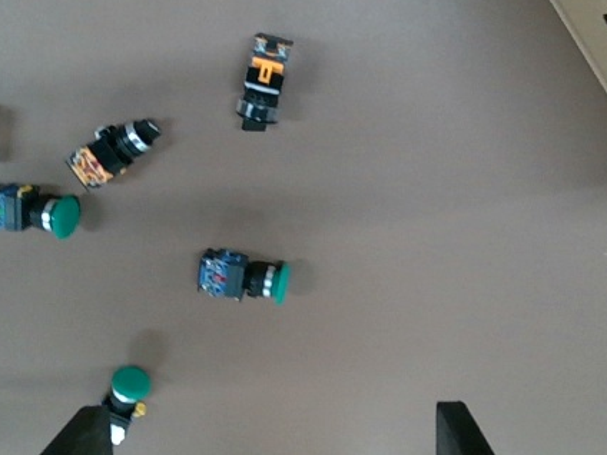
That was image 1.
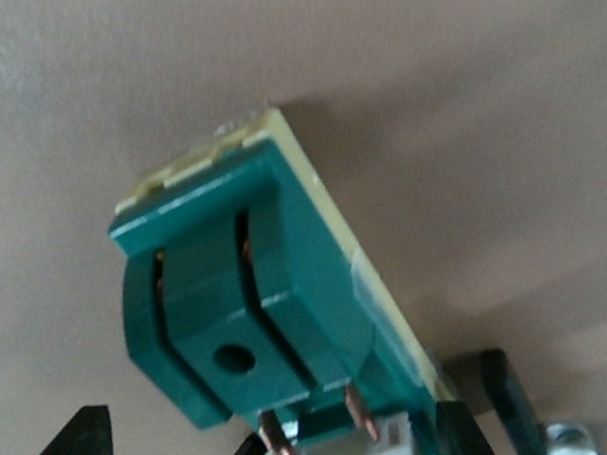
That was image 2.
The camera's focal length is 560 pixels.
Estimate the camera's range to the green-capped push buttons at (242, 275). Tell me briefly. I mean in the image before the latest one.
It's 495 mm away.

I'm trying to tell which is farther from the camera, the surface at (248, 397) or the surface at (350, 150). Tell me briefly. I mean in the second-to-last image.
That's the surface at (248, 397).

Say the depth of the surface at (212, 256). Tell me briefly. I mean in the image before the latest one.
It's roughly 498 mm from the lens.

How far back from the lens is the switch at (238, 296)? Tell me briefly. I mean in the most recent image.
About 107 mm.

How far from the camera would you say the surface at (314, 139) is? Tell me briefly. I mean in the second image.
It's about 134 mm away.

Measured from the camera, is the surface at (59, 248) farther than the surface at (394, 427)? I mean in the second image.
Yes

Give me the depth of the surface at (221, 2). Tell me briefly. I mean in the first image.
Roughly 435 mm from the viewpoint.

